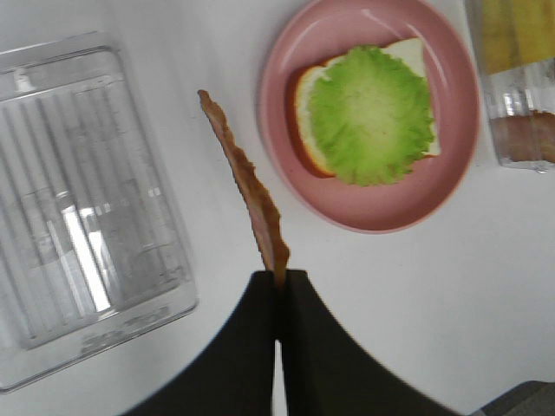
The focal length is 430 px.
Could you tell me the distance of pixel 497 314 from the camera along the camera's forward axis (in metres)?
0.442

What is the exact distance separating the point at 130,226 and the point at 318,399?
29.2 cm

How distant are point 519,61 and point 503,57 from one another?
18 mm

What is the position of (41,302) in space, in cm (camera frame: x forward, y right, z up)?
(31.2, -16.9, -8.2)

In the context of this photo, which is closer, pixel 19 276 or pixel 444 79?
pixel 19 276

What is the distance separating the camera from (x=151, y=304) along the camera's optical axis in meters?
0.335

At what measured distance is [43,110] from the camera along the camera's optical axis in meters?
0.309

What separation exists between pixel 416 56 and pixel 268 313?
1.115 ft

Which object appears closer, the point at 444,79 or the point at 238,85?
the point at 238,85

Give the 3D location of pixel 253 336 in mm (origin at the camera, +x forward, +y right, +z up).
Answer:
(83, -4, -29)

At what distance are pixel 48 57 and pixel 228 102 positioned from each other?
0.130 m

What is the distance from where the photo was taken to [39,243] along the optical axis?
0.311 m

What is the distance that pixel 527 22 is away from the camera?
14.15 inches

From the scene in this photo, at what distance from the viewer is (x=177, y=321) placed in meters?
0.343

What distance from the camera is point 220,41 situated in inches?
13.62

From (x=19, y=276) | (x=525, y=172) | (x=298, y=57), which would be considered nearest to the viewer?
(x=19, y=276)

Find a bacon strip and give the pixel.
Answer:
[246,178]

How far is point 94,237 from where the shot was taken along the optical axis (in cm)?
32.2
